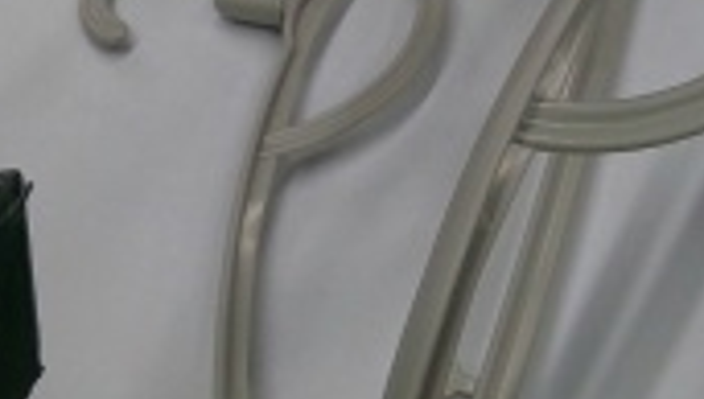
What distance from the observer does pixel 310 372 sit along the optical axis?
24.2 cm

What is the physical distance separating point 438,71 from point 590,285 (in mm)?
89

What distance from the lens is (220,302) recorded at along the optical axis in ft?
0.809

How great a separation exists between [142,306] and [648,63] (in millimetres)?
180

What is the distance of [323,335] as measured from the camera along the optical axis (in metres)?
0.248

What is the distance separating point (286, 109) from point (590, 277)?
0.104m

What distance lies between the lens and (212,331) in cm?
25.0

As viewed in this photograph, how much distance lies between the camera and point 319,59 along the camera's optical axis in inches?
11.97

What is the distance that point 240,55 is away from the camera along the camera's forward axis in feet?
1.008

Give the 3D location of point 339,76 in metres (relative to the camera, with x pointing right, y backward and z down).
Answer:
(-0.005, -0.300, -0.042)

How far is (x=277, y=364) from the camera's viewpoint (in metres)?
0.244

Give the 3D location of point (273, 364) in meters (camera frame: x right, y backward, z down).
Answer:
(-0.022, -0.244, 0.045)

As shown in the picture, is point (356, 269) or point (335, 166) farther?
point (335, 166)

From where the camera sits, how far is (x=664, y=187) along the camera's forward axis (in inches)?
10.71

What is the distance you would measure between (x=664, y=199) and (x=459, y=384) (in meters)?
0.088

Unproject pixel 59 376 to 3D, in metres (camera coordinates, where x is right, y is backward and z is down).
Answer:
(-0.081, -0.243, 0.049)

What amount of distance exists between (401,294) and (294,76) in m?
0.082

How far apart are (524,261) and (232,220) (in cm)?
8.4

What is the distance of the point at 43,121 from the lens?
0.294 meters
